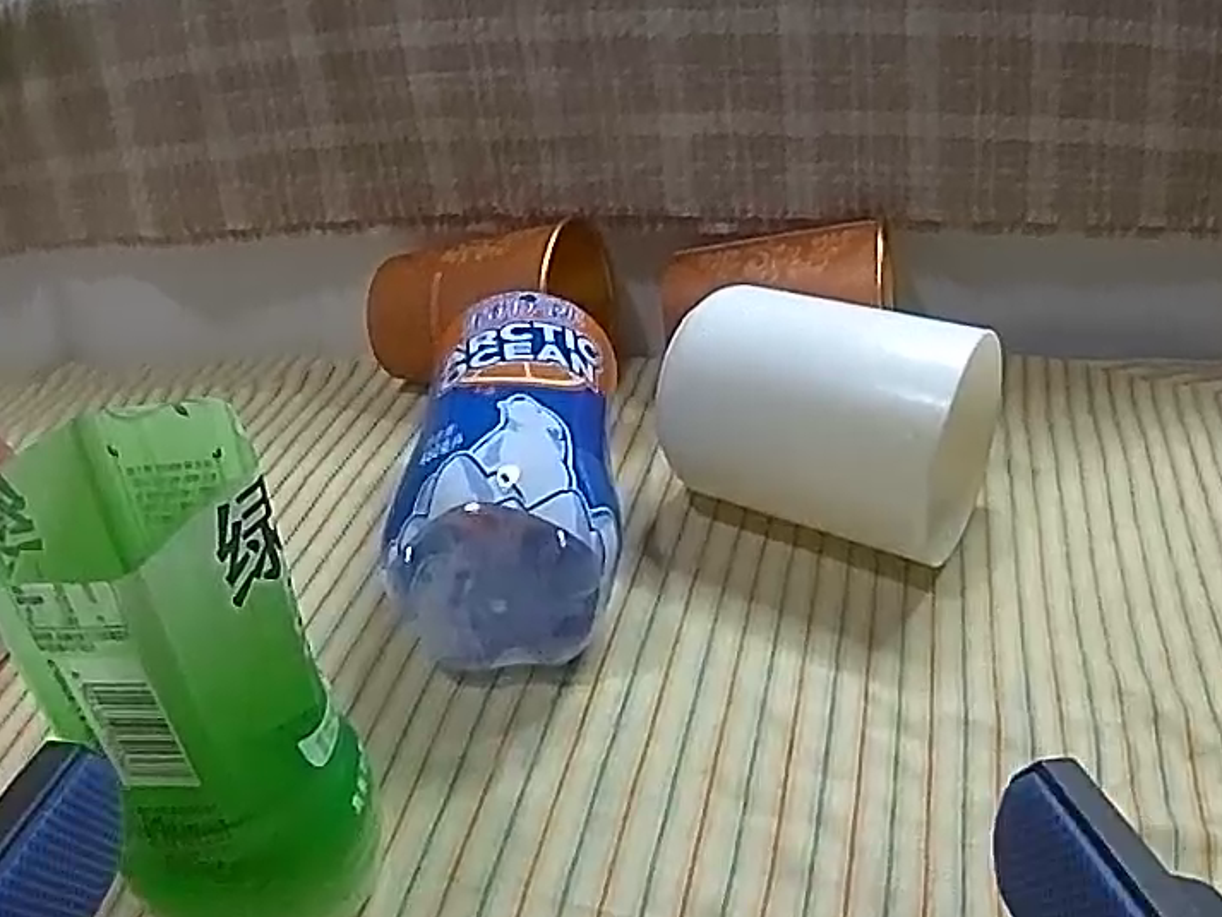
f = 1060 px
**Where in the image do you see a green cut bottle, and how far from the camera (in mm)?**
(184, 677), 177 mm

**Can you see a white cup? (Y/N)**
Y

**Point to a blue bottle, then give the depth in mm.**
(509, 506), 270 mm

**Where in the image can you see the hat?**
not in this picture

